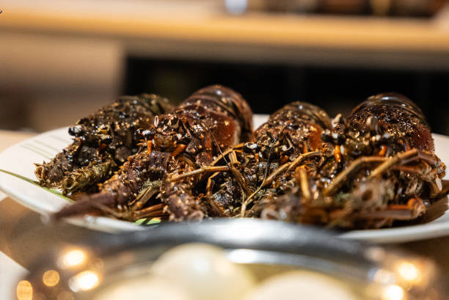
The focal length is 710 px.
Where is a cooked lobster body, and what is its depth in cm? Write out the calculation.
Pixel: (172, 158)
Endpoints: (57, 216), (242, 97)
Size in pixels = √((242 - 57)² + (216 - 97)²) = 220 px
Physical size ≈ 16.0 cm
Distance = focal length × physical size / size in pixels = 710 × 16.0 / 220 = 51.6 cm
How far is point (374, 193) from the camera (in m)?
0.42
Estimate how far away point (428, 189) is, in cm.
50.6
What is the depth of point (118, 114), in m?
0.60
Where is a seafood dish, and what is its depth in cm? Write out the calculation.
Pixel: (256, 164)
Endpoints: (36, 170), (444, 164)
Size in pixels = √((444 - 36)² + (170 - 164)²) = 408 px
Physical size ≈ 29.1 cm
Distance = focal length × physical size / size in pixels = 710 × 29.1 / 408 = 50.6 cm
